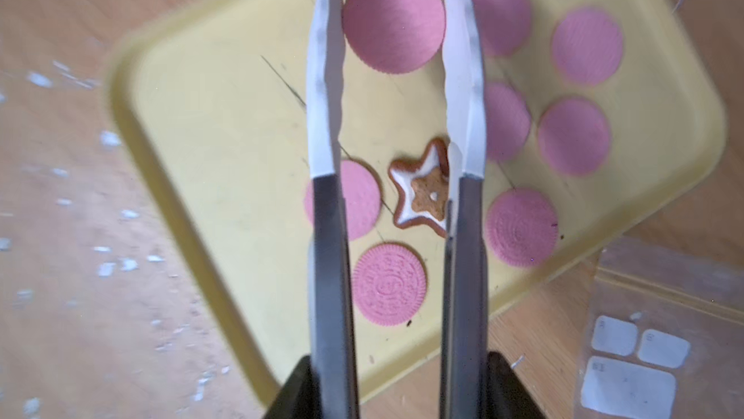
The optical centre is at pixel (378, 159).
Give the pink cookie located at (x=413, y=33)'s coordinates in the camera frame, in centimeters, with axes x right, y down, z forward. (0.7, -3.8, 12.5)
